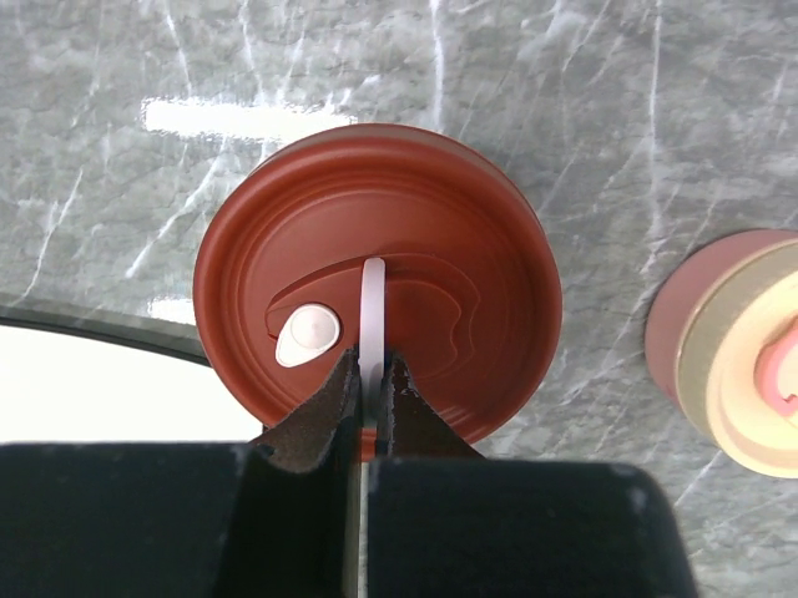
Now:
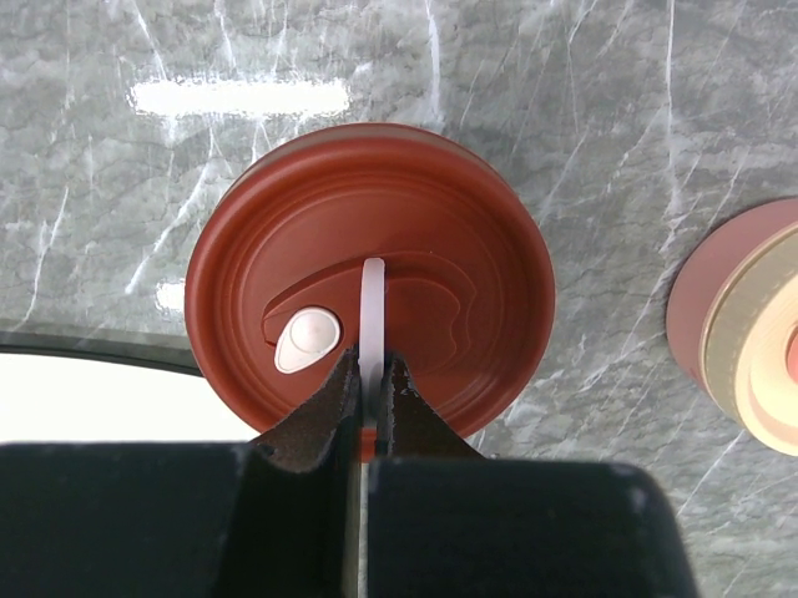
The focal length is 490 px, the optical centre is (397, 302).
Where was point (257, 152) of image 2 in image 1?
[266, 150]
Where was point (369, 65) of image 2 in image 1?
[378, 77]
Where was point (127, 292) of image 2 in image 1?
[128, 275]
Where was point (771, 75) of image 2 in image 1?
[745, 115]
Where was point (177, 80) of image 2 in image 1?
[198, 77]
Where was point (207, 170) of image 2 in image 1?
[217, 163]
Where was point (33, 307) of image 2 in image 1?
[34, 283]
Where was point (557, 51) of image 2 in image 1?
[552, 78]
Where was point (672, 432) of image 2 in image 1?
[648, 453]
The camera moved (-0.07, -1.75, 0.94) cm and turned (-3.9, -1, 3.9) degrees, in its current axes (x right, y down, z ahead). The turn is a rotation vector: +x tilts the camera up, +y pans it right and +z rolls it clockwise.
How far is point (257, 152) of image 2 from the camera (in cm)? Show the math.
Match in image 1: (266, 150)
Lens distortion: small
Without the rotation = (266, 150) rotated by (3.9, 1, -3.9) degrees = (261, 123)
Shift in y = 123 - 152 = -29 px
Pixels from centre = 123 - 302 = -179 px
Depth = (focal length * move down - pixels from centre * move ahead) / shift = (490 * (-1.75) - (-179) * 0.94) / (-29) = (-857.5 - (-168.26)) / (-29) = -689.24 / (-29) = 23.8 cm
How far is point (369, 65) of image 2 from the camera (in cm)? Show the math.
Match in image 1: (378, 77)
Lens distortion: small
Without the rotation = (378, 77) rotated by (3.9, 1, -3.9) degrees = (369, 37)
Shift in y = 37 - 65 = -28 px
Pixels from centre = 37 - 302 = -265 px
Depth = (focal length * move down - pixels from centre * move ahead) / shift = (490 * (-1.75) - (-265) * 0.94) / (-28) = (-857.5 - (-249.1)) / (-28) = -608.4 / (-28) = 21.7 cm
